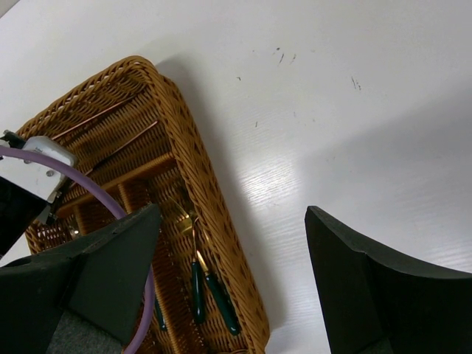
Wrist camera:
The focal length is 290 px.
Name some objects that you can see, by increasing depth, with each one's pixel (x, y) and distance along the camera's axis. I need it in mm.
green handled spoon: [198, 298]; 369 mm
brown wicker basket: [128, 123]; 400 mm

